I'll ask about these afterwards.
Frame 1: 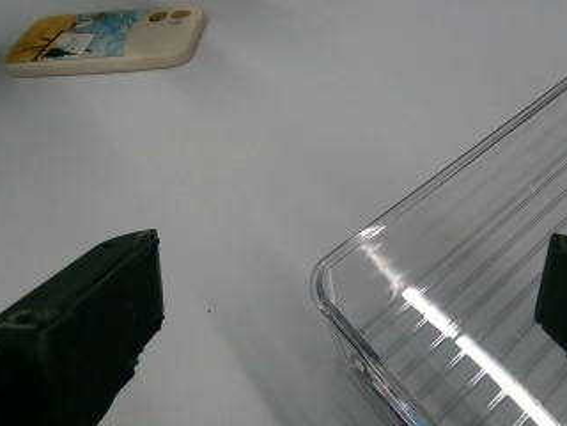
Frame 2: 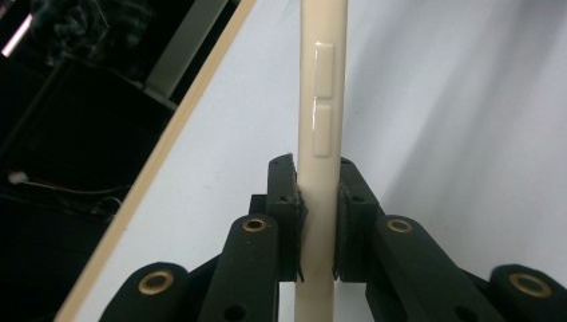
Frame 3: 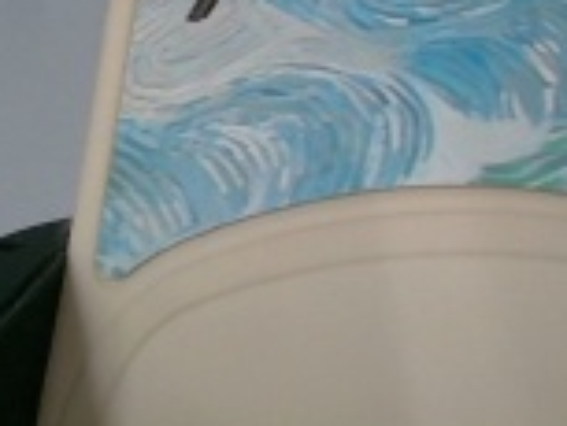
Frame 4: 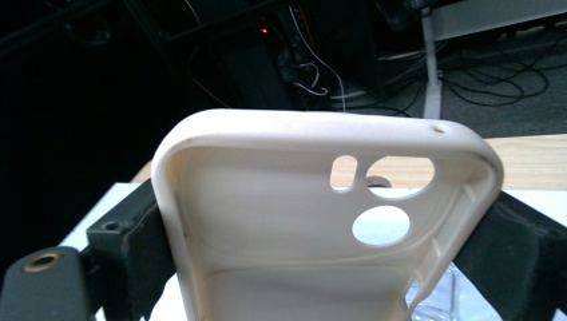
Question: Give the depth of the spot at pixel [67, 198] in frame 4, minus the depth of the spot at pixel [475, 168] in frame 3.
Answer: 93.9 centimeters

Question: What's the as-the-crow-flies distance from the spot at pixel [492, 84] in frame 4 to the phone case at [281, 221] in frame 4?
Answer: about 157.5 centimeters

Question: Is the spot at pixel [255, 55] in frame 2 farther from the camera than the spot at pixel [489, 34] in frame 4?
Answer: no

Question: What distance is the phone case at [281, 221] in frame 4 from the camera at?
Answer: about 8.0 centimeters

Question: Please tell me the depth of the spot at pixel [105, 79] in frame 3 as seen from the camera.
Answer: about 8.2 centimeters

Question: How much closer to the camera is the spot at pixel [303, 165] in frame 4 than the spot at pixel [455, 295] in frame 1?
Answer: 10.3 centimeters

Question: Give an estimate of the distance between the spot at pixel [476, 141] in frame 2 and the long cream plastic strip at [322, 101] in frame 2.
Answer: about 13.0 centimeters

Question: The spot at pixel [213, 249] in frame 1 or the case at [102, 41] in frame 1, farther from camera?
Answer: the case at [102, 41] in frame 1

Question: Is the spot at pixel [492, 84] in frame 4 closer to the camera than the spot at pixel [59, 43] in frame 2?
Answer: no

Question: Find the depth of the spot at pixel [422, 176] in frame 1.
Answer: about 21.5 centimeters

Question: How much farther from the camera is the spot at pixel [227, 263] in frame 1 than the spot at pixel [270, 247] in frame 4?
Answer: 12.1 centimeters

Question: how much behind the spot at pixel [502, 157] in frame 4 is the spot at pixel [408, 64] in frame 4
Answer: about 128.3 centimeters

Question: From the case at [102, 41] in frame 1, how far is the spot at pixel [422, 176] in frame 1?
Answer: about 29.3 centimeters

